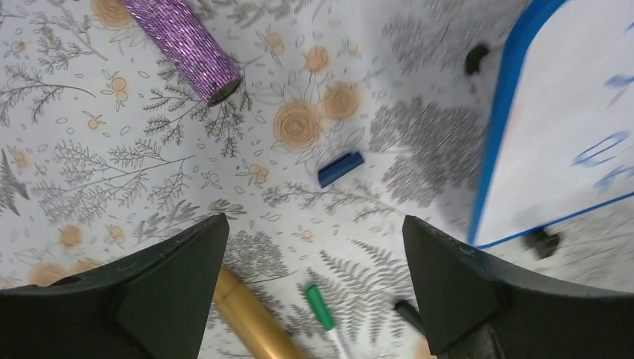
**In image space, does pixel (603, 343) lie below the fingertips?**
Yes

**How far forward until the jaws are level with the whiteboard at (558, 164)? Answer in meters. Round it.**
Roughly 0.03 meters

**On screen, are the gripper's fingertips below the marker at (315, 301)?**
No

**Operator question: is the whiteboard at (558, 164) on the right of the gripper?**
Yes

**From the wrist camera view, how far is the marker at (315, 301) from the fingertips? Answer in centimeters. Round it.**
Roughly 15 centimeters

